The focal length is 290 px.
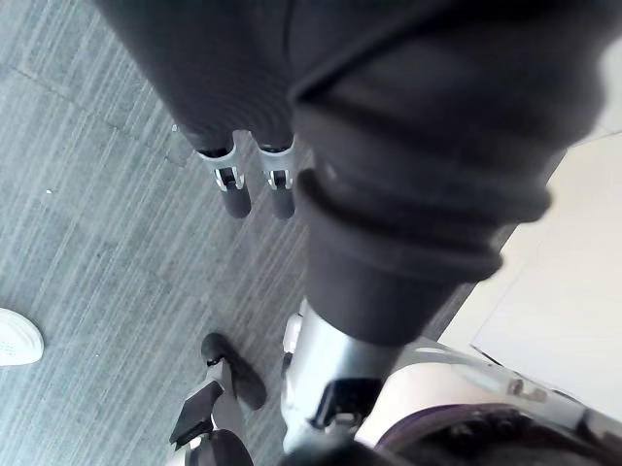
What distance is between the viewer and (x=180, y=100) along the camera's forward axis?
3.17 inches

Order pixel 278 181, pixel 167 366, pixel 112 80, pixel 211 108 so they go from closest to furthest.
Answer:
1. pixel 211 108
2. pixel 278 181
3. pixel 112 80
4. pixel 167 366

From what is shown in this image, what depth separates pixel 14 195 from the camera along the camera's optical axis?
540 mm

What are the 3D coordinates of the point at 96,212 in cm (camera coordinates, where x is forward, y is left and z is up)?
(54.7, 41.3, 5.6)

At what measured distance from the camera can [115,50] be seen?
50.9 cm

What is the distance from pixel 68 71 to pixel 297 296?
57.2 cm

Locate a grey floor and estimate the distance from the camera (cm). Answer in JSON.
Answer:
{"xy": [96, 242], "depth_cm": 55.5}

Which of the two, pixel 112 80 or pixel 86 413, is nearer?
pixel 112 80

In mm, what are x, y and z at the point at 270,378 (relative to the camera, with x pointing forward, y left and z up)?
(615, 103, -283)

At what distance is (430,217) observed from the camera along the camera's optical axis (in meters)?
0.06

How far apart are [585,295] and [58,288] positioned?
0.86 metres

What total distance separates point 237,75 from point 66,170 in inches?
25.44

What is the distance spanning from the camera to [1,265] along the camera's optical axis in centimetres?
55.9

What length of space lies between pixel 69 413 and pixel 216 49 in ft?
2.84

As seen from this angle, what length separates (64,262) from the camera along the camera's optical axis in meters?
0.56

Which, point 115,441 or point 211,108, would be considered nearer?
point 211,108

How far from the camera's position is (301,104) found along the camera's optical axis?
0.06 meters

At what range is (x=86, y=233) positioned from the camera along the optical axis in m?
0.55
